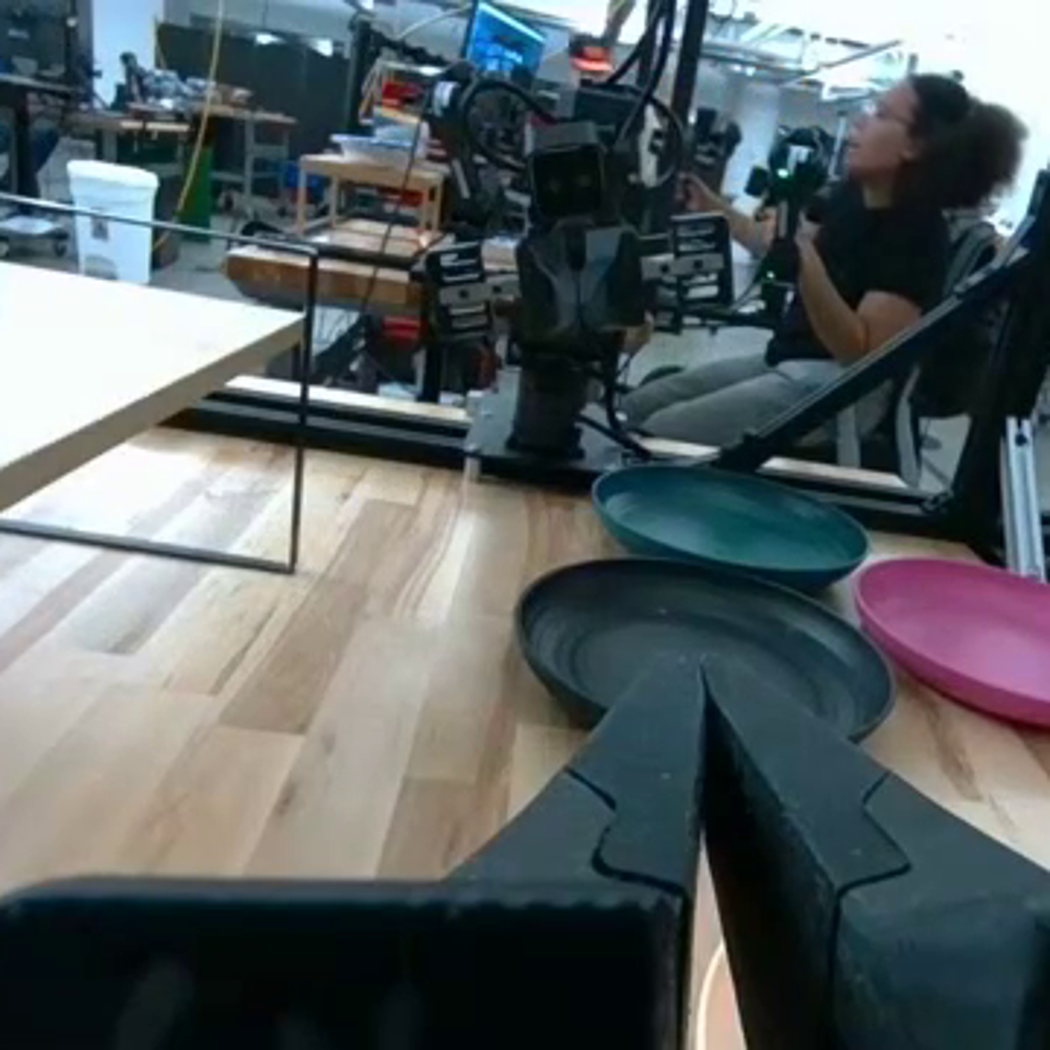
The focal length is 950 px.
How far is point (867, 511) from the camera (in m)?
0.786
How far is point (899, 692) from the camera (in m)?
0.528
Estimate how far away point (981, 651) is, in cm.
59.0
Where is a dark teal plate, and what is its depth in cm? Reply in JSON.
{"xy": [721, 520], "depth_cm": 70.7}
